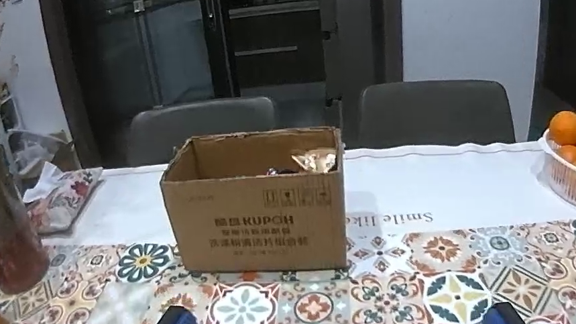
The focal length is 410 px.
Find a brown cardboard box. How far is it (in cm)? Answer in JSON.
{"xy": [236, 217], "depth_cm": 51.1}
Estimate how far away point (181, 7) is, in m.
1.540
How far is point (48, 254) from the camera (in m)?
0.617
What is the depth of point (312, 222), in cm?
51.5
